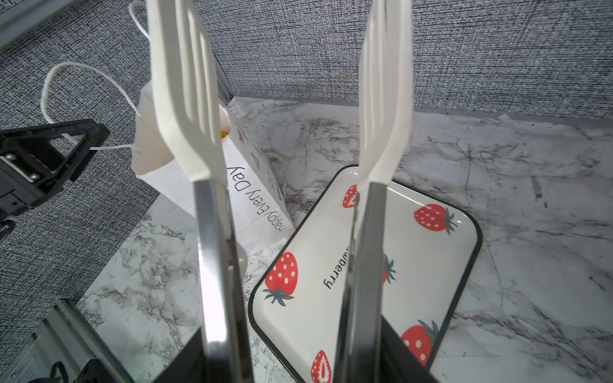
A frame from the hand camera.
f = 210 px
1. Would the gripper have to move left or right to meet the strawberry-print tray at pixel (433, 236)?
Options: right | left
right
2. How far does the hand need to go straight ahead to be even with the strawberry-print tray?
Options: 20.2 inches | 9.3 inches | 4.3 inches
9.3 inches
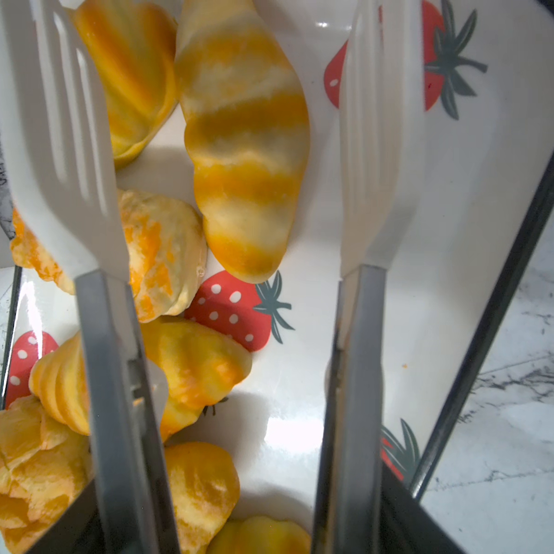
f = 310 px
3. Would the gripper have to move left or right to meet the strawberry-print tray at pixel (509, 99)?
Options: left | right
right
4. How far does the hand need to go straight ahead to be even with the croissant at pixel (244, 108)?
Options: 4.8 inches | 3.2 inches | 7.4 inches | 11.2 inches
3.2 inches
